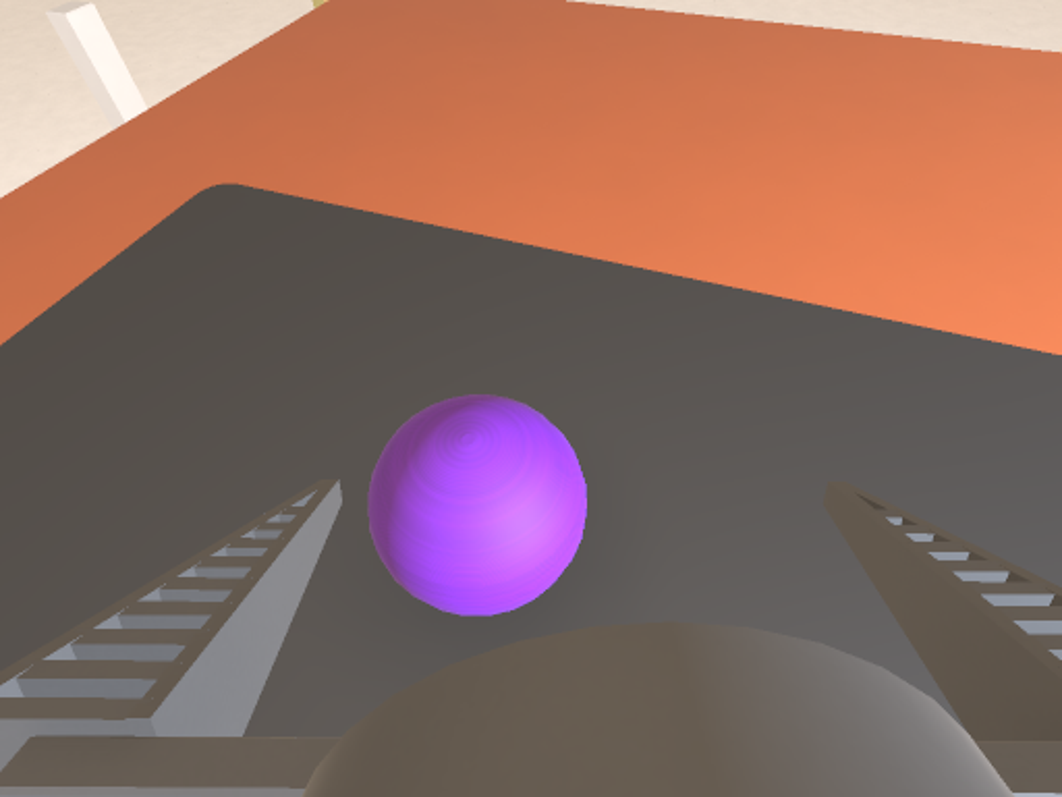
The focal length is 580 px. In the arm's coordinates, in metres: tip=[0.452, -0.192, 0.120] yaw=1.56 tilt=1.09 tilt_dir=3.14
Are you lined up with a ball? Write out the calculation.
Ball: pixel (478, 505)
Going straight down, the gripper lands at: (568, 635)
Gap right in the picture ≈ -0.025 m
Gap up in the picture ≈ 0.014 m
Picture right, in the arm's axes = (cos(yaw), sin(yaw)) = (cos(1.56), sin(1.56)) = (0.011, 1.000)
Picture up, in the arm's axes = (-sin(yaw), cos(yaw)) = (-1.000, 0.011)
Move = gap right × picture right + gap up × picture up = -0.025 × (0.011, 1.000) + 0.014 × (-1.000, 0.011) = (-0.014, -0.025) m
Goal = tip + move = (0.452, -0.192) + (-0.014, -0.025) = (0.438, -0.217) m
Distance to move = √((-0.014)² + (-0.025)²) = 0.029 m
Lined up (within 0.02 m)? 0.029 ≥ 0.02, so no
